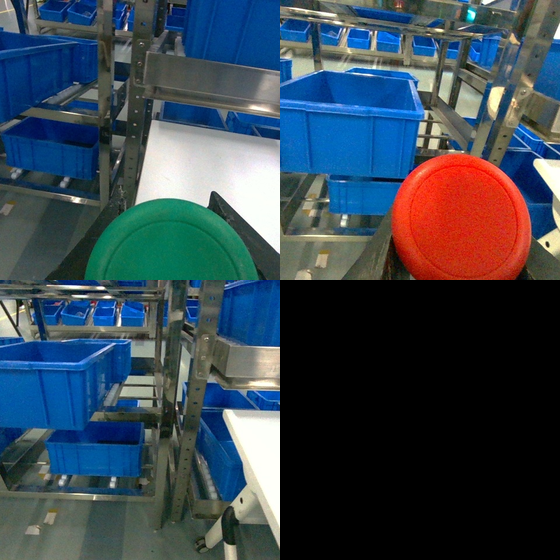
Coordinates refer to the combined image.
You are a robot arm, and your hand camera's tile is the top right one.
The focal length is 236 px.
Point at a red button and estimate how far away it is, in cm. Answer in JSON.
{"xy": [462, 219], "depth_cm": 6.4}
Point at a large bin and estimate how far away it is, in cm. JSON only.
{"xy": [341, 134], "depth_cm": 50.0}
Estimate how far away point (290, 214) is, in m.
0.96
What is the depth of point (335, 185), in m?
0.94
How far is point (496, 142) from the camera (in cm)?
77.1
